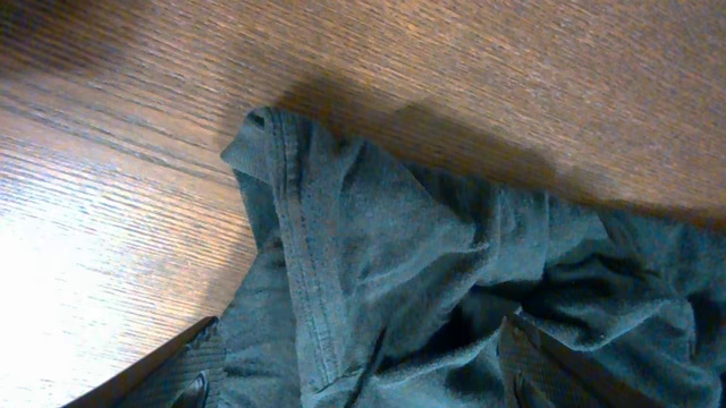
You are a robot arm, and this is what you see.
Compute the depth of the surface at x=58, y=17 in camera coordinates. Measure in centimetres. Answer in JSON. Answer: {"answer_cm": 12.3}
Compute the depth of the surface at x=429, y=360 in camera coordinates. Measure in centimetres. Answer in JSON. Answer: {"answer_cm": 16.0}
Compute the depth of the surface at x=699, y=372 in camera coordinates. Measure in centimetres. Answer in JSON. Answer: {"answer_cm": 19.0}
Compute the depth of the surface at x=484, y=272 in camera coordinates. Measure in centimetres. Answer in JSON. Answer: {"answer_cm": 15.5}
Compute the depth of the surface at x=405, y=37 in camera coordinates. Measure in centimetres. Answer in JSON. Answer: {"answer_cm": 13.8}
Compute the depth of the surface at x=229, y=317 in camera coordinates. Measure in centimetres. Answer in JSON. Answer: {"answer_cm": 15.8}
